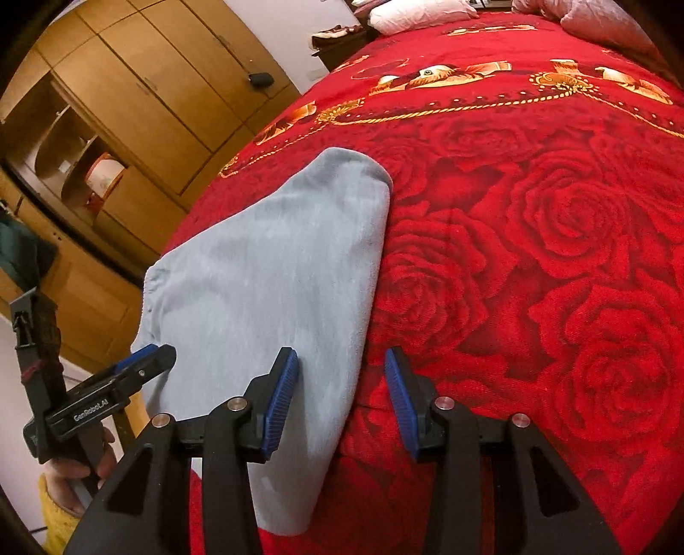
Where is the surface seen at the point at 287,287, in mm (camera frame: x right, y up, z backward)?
(-29, -1, -138)

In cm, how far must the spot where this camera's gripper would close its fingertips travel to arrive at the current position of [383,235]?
6.6

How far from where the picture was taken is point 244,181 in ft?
1.018

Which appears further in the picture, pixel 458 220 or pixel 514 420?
pixel 458 220

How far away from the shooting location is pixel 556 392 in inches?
2.49

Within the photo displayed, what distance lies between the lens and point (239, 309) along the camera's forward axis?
15.4 centimetres

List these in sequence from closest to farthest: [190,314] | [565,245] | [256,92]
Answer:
1. [565,245]
2. [190,314]
3. [256,92]

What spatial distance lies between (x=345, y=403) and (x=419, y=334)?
0.043 metres

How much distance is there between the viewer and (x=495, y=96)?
0.156 m

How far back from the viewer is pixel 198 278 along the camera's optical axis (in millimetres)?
191

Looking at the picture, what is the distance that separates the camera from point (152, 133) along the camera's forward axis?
3.651ft

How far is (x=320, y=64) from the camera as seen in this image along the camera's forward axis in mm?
1687

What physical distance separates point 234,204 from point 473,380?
29.4cm

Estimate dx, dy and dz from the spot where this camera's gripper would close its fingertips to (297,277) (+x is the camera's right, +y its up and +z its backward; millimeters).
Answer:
(-25, 41, -7)

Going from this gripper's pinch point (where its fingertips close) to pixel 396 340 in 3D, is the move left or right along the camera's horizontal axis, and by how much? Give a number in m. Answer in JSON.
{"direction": "right", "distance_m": 0.022}

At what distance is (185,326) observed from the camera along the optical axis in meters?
0.182

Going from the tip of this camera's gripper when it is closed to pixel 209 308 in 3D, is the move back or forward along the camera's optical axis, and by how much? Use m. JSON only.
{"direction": "forward", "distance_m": 0.043}

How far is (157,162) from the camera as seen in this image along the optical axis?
3.957ft

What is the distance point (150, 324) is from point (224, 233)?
162 mm

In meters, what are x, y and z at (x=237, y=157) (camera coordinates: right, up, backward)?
(-0.212, 0.258, -0.451)

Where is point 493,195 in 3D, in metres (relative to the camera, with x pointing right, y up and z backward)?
(0.078, 0.047, -0.114)

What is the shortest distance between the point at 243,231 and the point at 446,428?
16.9 centimetres

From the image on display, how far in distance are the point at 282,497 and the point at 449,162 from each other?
203 mm

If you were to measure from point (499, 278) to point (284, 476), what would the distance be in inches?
5.04

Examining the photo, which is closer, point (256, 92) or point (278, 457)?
point (278, 457)

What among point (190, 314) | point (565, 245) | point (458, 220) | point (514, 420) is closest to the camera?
point (514, 420)

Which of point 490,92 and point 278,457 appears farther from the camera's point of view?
point 490,92
